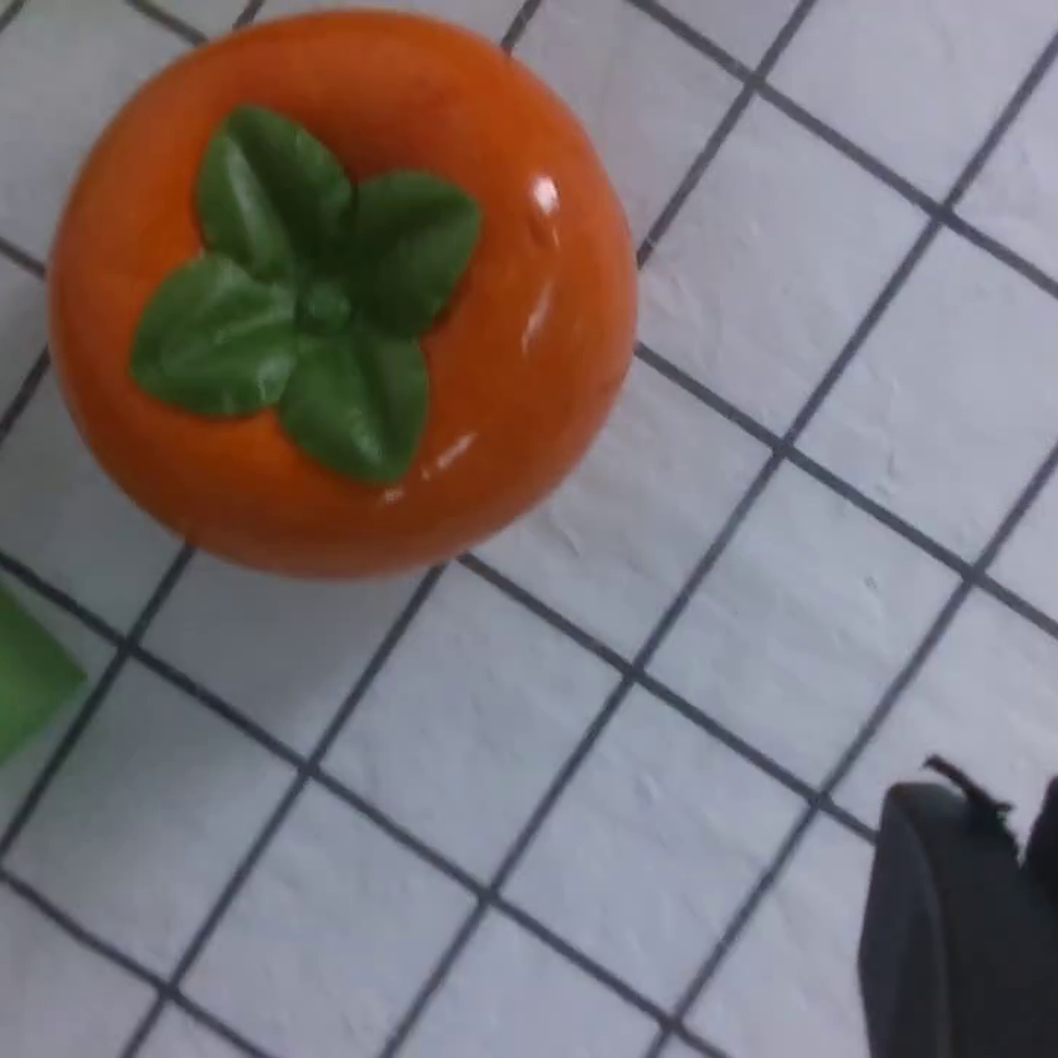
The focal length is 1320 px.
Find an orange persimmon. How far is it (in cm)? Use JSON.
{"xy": [412, 97], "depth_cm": 18.2}
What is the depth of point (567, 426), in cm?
19.3
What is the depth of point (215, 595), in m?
0.253
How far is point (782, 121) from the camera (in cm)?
24.5
